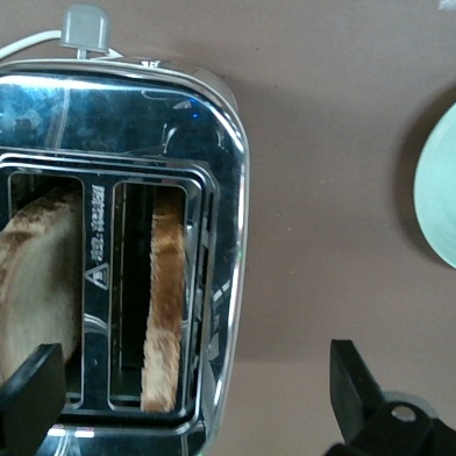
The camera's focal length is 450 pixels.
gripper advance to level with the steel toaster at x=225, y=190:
7 centimetres
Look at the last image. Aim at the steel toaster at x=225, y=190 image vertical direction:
up
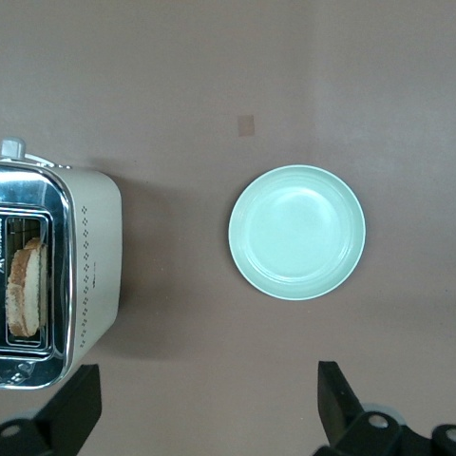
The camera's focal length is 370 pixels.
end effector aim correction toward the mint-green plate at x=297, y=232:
right 10 centimetres, then up 3 centimetres
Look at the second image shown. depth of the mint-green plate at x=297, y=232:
55 centimetres
